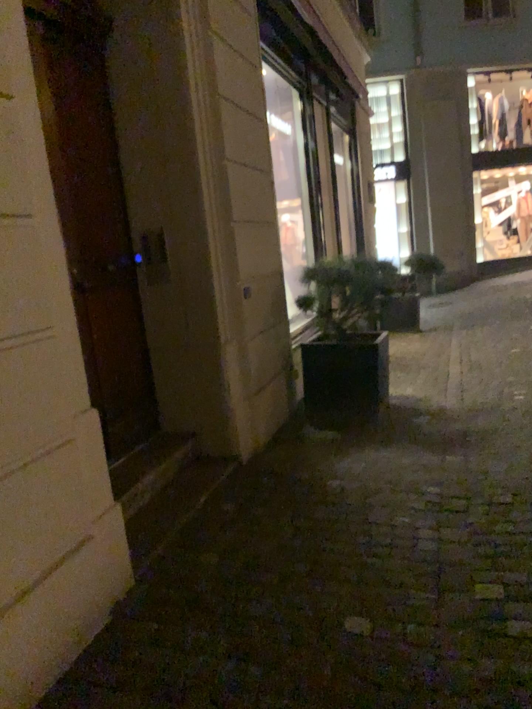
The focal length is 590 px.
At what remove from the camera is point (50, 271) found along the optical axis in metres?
2.08

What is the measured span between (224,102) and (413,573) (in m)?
3.01

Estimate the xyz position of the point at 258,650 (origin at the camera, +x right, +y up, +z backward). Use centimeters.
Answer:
(-2, -100, -195)

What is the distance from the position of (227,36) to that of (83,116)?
1.20 meters

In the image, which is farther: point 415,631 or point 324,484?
point 324,484

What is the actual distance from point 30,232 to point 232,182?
2165 millimetres

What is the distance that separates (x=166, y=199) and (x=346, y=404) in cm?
210

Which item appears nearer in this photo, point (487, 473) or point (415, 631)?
point (415, 631)

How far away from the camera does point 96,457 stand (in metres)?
2.27

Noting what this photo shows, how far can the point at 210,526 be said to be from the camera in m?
2.87

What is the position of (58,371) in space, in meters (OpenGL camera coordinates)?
(-0.72, -0.08, -2.06)

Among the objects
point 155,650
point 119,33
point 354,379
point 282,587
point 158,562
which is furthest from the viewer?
point 354,379

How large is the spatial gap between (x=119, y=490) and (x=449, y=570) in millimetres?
1634

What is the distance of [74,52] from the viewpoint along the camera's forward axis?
327 centimetres

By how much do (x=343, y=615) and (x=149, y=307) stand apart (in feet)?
7.55

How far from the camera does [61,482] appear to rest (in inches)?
79.6

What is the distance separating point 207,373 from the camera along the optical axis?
375 centimetres

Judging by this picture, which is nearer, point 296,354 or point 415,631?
point 415,631

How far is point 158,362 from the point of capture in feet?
12.6

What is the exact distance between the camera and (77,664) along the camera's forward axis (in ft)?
6.41

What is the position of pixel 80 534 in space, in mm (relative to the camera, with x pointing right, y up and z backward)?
(-657, -670, -2115)

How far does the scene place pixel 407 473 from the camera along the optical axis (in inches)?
132

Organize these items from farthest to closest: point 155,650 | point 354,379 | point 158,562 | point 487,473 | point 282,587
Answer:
point 354,379
point 487,473
point 158,562
point 282,587
point 155,650
